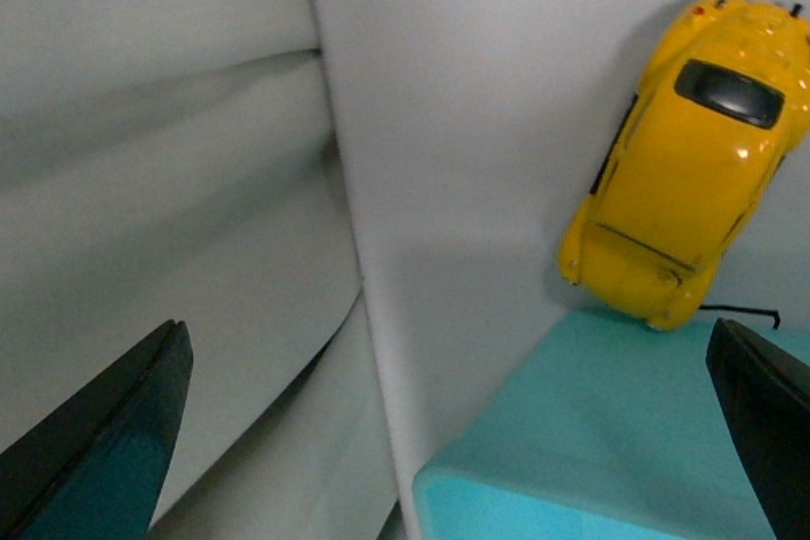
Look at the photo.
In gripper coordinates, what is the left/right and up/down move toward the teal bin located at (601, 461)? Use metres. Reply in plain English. To center the teal bin located at (601, 461) on the tool axis, the gripper moves 0.043 m right and 0.062 m down.
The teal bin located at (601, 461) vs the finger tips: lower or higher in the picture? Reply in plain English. In the picture, the teal bin located at (601, 461) appears lower than the finger tips.
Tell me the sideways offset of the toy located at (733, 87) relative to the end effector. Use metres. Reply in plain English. I need to move sideways to line up with the toy located at (733, 87), and the move is 0.084 m right.
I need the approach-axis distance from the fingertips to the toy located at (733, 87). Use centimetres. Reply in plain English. The approach-axis offset between the TCP and the toy located at (733, 87) is 8.1 cm.
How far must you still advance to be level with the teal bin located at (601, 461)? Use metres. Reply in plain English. To be level with the teal bin located at (601, 461), the gripper must still advance 0.022 m.
